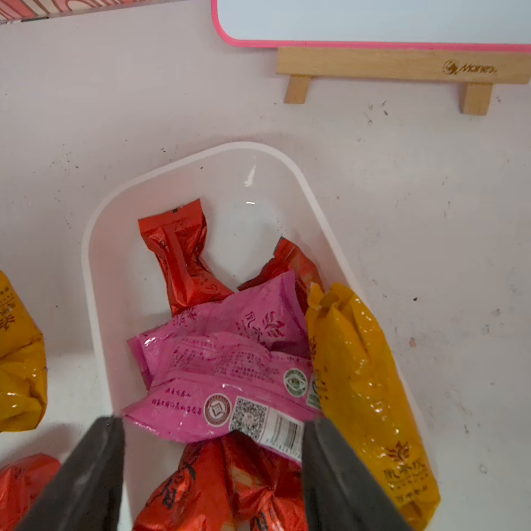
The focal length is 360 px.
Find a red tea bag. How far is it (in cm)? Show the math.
Location: (173, 231)
Edge pixels: (168, 211), (200, 303)
Size in the image = √((200 - 168)² + (303 - 211)²) = 97 px
True size ≈ 7.4 cm
Distance = focal length × true size / size in the image = 360 × 7.4 / 97 = 27.5 cm
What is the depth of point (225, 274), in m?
0.302
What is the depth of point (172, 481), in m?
0.197
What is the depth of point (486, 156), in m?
0.317
